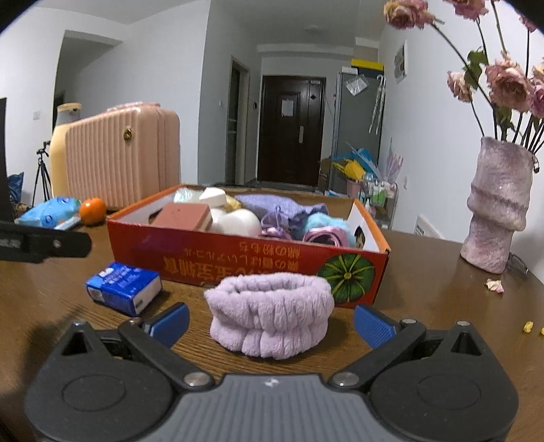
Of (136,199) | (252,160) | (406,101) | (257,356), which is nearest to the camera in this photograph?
(257,356)

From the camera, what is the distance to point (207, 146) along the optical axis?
2.796 metres

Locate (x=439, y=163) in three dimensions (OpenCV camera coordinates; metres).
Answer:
(0.837, -0.415, 1.024)

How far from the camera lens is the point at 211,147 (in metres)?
2.898

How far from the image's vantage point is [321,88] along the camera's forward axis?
387.1cm

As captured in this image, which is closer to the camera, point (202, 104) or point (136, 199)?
point (136, 199)

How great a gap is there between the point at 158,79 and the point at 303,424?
329.4cm

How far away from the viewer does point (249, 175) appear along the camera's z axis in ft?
14.838

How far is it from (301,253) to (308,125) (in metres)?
4.593

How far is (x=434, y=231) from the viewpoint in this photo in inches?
40.28

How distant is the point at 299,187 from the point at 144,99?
310.5 centimetres

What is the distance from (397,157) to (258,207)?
1913 mm

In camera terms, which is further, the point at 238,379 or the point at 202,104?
the point at 202,104

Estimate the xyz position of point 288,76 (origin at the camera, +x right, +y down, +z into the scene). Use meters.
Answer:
(0.282, -3.091, 3.879)

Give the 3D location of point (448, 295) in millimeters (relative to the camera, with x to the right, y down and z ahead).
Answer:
(240, 68, 280)

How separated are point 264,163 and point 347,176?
249.1 cm

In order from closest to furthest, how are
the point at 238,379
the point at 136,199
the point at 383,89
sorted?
the point at 238,379, the point at 136,199, the point at 383,89

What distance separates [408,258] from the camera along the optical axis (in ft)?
1.248

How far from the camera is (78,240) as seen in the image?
0.452ft

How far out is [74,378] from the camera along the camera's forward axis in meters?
0.043

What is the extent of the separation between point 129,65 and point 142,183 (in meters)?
3.251

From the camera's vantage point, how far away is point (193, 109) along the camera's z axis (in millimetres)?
2389

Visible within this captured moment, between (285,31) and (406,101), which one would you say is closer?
(406,101)
